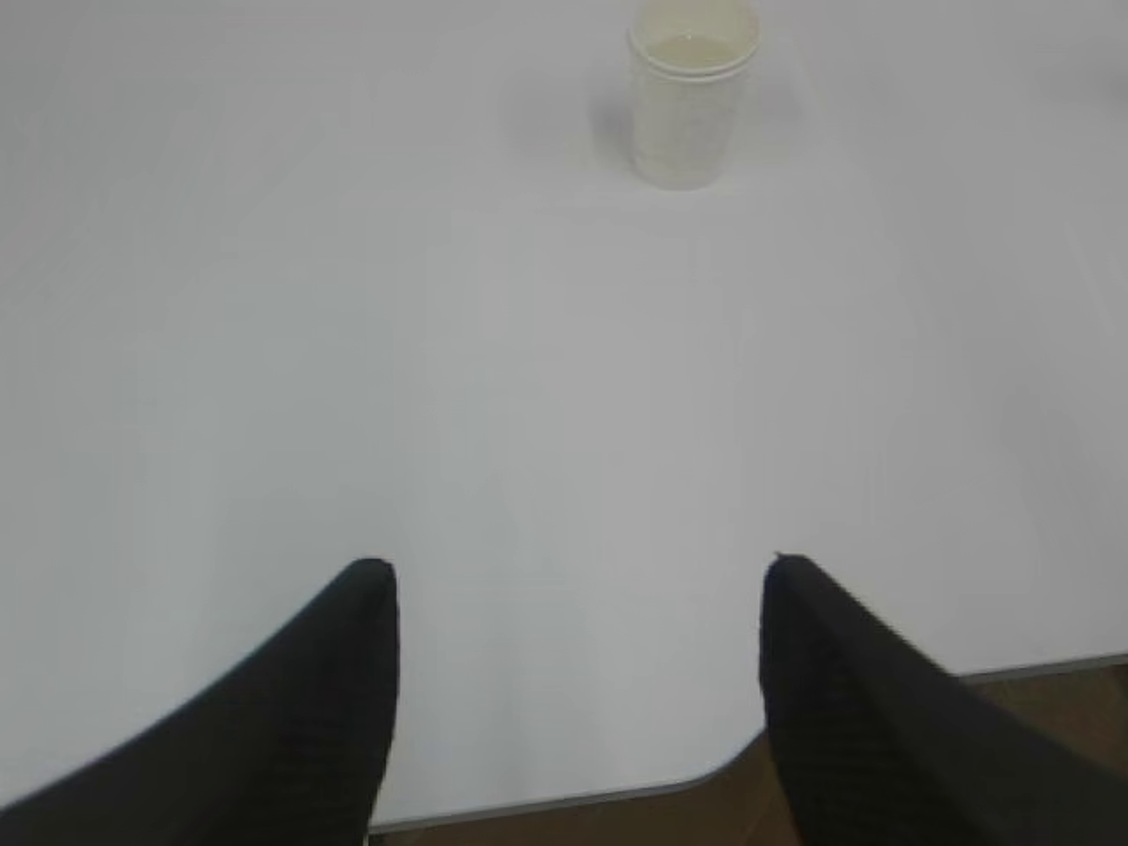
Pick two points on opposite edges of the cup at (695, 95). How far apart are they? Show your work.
True span ≈ 4.9 cm
Opposite edges: (631, 95), (739, 95)
Span in pixels = 739 - 631 = 108 px
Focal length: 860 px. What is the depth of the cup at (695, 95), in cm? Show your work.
Depth = focal length × true span / span in pixels = 860 × 4.9 / 108 = 39.0 cm
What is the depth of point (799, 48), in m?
0.514
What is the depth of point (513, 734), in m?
0.294
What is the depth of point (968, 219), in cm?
43.2
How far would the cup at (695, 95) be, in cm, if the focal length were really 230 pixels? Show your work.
Depth = focal length × true span / span in pixels = 230 × 4.9 / 108 = 10.4 cm
